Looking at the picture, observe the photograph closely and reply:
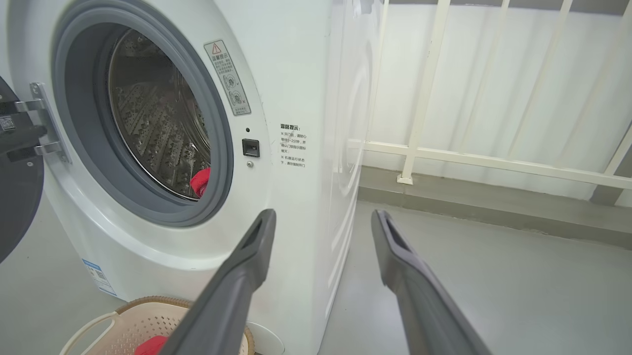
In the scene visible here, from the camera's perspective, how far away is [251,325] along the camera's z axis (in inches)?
16.27

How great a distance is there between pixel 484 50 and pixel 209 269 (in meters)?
1.095

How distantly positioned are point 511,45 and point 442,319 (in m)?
1.130

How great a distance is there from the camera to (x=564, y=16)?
0.731 metres

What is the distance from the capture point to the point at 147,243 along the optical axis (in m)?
0.449

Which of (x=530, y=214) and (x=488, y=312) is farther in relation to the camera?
(x=530, y=214)

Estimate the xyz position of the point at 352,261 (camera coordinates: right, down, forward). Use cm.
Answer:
(11.7, 26.3, 72.8)

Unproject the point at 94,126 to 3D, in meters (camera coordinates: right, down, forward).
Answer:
(-0.383, -0.083, 0.410)

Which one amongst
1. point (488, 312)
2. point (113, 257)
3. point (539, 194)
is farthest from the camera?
point (539, 194)

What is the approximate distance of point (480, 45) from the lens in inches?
33.38

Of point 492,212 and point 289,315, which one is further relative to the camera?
point 492,212

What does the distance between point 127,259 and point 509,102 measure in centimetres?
127.3

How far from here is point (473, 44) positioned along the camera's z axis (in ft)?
2.796

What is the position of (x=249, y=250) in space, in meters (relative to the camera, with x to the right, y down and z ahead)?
(-0.021, 0.025, 0.079)

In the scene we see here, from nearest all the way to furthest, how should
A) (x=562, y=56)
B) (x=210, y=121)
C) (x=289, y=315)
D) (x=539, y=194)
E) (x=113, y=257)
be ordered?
(x=210, y=121) < (x=289, y=315) < (x=113, y=257) < (x=562, y=56) < (x=539, y=194)

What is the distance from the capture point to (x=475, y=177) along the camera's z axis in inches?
42.51

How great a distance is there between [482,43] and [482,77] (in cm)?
11.7

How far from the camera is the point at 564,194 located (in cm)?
100.4

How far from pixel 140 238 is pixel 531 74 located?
128.0 centimetres

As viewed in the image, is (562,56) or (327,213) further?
(562,56)

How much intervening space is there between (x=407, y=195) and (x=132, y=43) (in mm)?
960

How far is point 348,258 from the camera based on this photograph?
0.735 m

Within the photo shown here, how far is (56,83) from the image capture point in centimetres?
34.9
